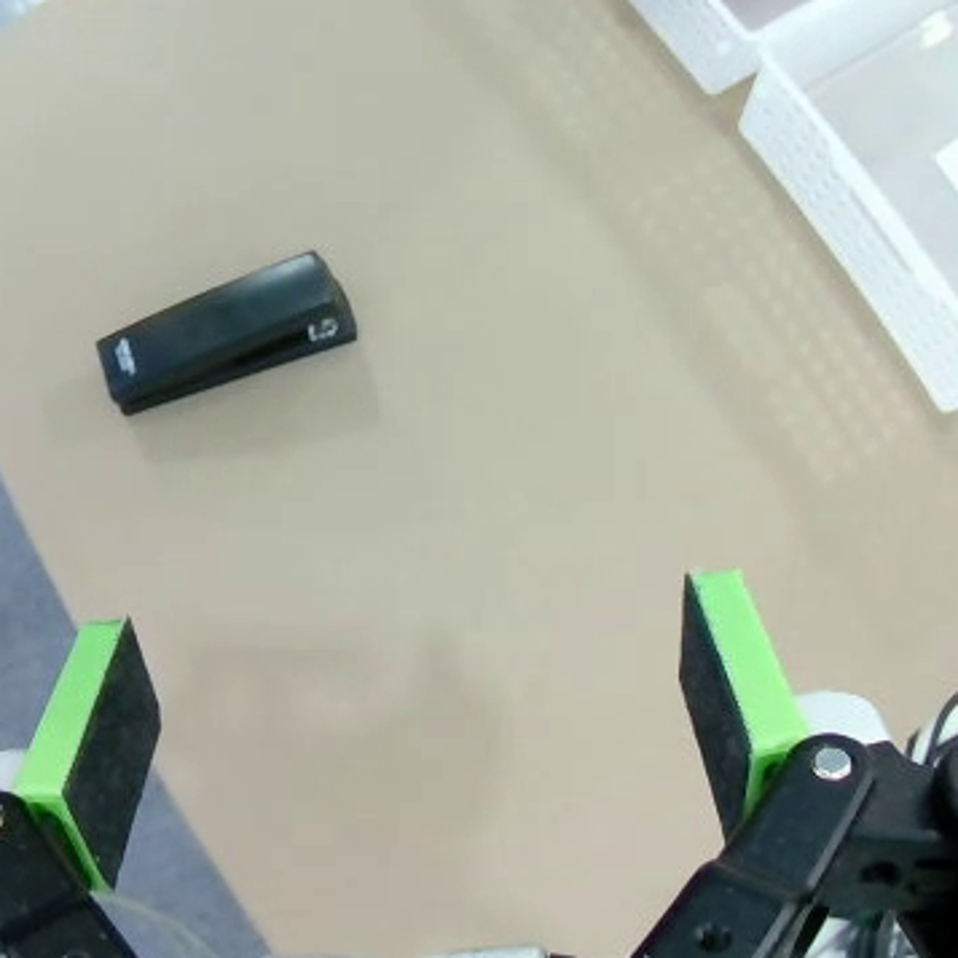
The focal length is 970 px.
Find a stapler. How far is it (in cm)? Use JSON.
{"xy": [232, 334], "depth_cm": 43.0}
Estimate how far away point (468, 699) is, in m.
0.419
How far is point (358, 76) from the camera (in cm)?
51.7
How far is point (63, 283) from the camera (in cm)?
48.9
